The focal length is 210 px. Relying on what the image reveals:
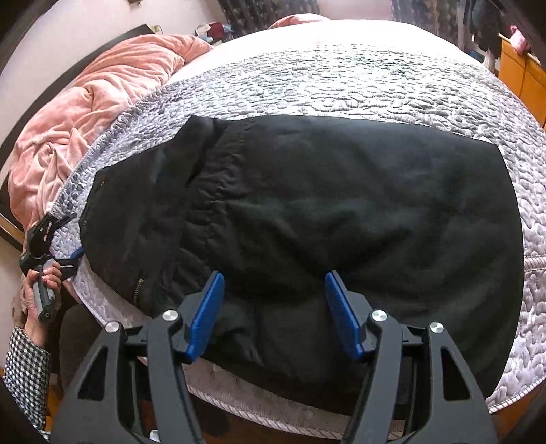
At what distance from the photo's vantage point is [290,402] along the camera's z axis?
0.122 m

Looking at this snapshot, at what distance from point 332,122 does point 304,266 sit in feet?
0.380

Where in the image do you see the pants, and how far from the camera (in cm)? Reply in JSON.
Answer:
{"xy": [324, 205], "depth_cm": 13.2}

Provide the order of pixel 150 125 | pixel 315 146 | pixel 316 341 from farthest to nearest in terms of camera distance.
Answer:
1. pixel 150 125
2. pixel 315 146
3. pixel 316 341

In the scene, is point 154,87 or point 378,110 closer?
point 378,110

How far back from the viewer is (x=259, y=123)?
180 millimetres

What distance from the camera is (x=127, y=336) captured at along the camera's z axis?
62 millimetres

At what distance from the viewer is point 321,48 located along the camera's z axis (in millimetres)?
417

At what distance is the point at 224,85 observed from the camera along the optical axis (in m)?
0.418

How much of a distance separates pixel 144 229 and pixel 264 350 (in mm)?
172

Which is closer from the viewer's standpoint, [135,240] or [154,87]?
[135,240]

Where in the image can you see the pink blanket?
(102, 102)

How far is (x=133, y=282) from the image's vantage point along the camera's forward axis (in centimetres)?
17.3

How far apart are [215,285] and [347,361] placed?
8.5cm

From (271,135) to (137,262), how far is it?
17.9 cm

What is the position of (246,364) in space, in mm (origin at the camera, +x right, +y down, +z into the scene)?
(-18, 90, 114)

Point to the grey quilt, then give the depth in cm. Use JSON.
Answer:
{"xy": [342, 78], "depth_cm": 28.8}

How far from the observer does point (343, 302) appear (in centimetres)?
8.9

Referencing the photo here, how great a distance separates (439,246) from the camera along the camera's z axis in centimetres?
10.0

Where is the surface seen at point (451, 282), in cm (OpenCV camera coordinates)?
(10.5, 3.4, 8.9)
